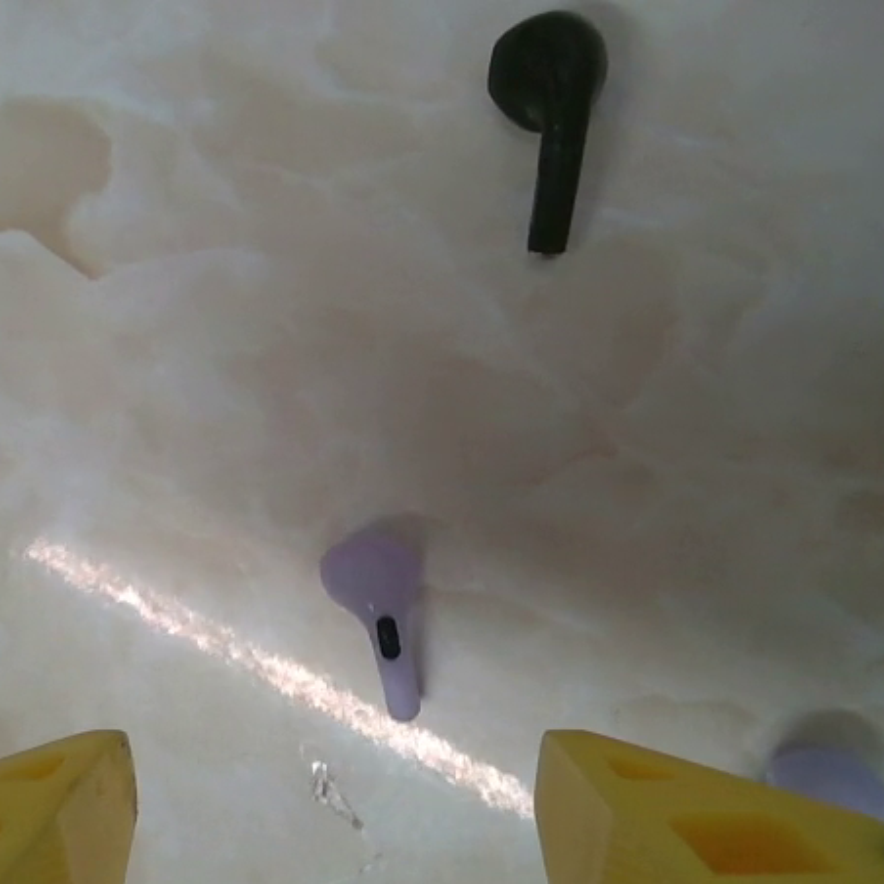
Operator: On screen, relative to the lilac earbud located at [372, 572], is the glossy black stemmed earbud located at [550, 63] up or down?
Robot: Up
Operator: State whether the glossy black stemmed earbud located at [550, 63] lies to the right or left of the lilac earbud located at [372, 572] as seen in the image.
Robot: Right
